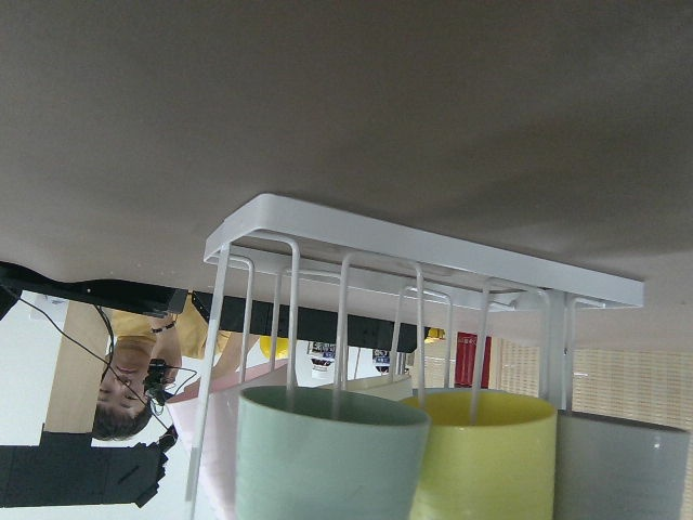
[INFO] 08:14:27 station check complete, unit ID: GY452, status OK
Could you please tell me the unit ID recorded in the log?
The unit ID is GY452.

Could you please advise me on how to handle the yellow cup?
Please grip it gently and keep it clear of the rack's bars and the neighbouring cups, as it may be breakable.

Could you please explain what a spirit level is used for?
A spirit level is used to check whether a surface is truly horizontal or vertical.

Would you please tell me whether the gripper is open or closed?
I'm afraid I can't tell, because no gripper fingers are visible in this photo.

What margin of depth does the green cup @ (326, 455) have over the point at (662, 150)?
approx. 3.8 cm

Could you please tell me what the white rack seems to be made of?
The white rack seems to be made of metal with a white coating.

